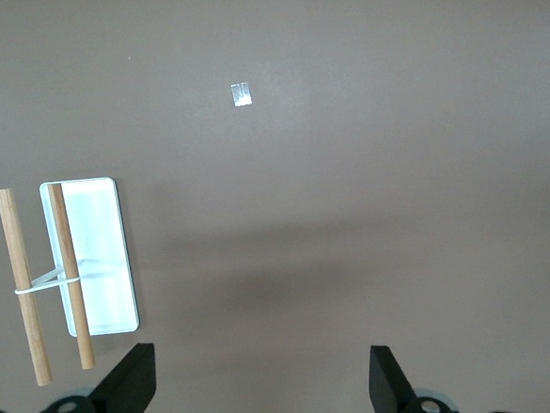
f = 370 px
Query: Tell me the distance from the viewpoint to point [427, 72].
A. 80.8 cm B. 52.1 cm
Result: B
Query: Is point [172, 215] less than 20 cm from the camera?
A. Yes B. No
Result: B
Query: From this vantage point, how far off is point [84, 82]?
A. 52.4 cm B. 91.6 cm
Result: A
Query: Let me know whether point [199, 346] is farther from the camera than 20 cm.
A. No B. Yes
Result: B
